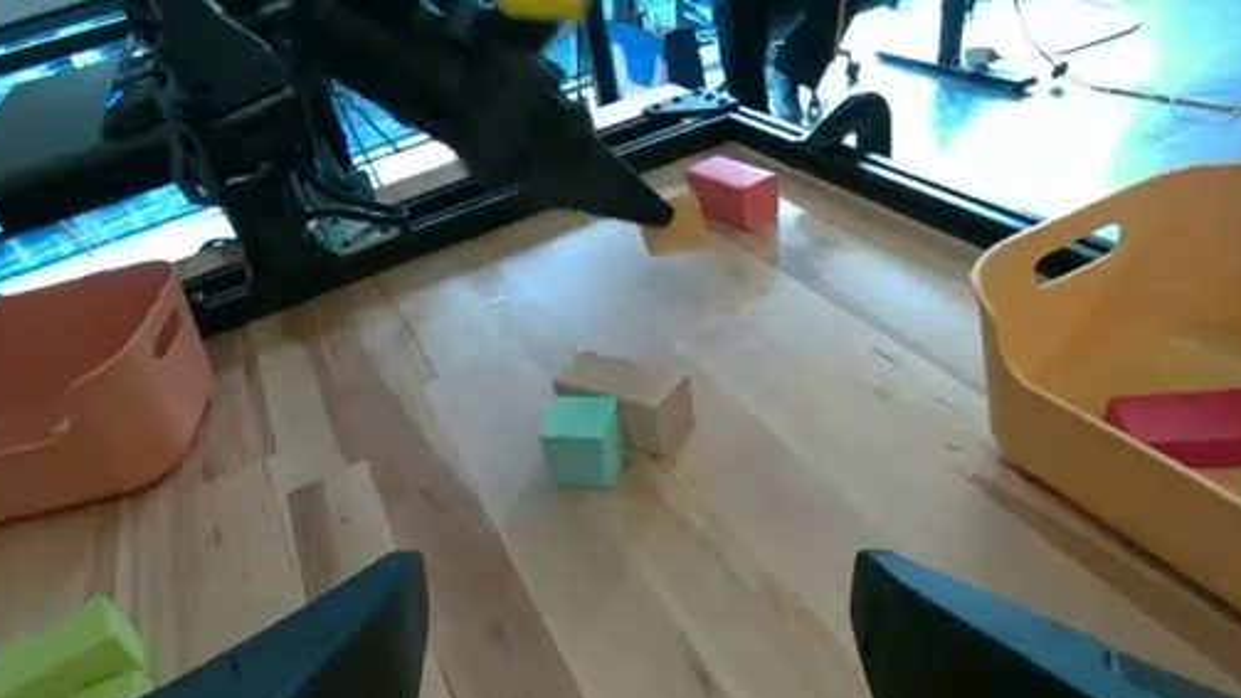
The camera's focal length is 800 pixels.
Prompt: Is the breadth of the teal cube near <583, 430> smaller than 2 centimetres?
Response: No.

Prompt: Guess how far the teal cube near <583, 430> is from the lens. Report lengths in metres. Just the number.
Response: 0.352

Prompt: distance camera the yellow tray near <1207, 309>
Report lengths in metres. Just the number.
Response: 0.342

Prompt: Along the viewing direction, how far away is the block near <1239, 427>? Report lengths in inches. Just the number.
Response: 11.5

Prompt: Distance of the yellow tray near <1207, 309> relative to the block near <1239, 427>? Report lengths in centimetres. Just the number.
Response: 7.7

